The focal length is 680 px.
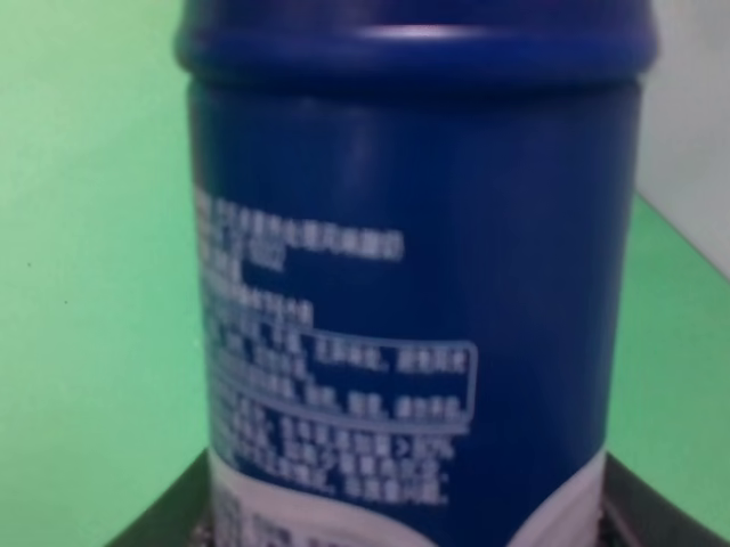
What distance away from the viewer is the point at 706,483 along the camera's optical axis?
3.74 inches

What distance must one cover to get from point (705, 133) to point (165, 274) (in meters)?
0.327

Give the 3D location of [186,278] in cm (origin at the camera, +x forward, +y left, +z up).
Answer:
(36.8, 9.4, 0.0)

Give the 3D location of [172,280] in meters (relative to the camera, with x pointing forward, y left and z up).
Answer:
(0.365, 0.100, -0.002)

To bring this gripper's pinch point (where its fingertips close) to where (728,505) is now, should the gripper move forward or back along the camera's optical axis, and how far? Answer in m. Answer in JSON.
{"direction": "back", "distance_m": 0.030}

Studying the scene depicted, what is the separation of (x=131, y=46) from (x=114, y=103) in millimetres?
51

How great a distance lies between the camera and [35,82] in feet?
1.321

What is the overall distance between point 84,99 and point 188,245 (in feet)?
0.376

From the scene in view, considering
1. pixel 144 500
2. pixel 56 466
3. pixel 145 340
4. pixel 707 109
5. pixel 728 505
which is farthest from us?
pixel 707 109

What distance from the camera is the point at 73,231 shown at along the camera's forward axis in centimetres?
36.3

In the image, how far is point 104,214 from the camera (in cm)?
37.3

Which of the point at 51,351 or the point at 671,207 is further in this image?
the point at 671,207

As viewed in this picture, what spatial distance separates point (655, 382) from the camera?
16.75 inches

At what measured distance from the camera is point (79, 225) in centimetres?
36.5

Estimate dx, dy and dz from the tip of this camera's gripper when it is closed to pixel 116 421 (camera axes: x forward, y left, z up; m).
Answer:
(0.199, 0.118, -0.035)

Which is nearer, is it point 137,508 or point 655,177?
point 137,508

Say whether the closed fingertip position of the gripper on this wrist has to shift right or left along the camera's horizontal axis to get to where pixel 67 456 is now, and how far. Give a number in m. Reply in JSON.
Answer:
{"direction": "left", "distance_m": 0.134}

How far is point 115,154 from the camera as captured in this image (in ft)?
1.297

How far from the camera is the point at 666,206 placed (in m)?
0.464

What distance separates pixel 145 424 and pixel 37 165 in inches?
6.25

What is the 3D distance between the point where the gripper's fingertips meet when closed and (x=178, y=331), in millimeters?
252

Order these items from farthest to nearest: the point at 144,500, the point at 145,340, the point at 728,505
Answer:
the point at 145,340 → the point at 144,500 → the point at 728,505

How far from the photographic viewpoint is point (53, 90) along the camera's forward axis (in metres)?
0.404

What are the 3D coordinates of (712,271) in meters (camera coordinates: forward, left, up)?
(0.475, -0.240, 0.004)

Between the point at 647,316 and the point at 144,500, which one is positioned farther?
the point at 647,316

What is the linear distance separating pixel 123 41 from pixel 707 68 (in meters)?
0.354

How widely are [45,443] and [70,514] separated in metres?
0.243
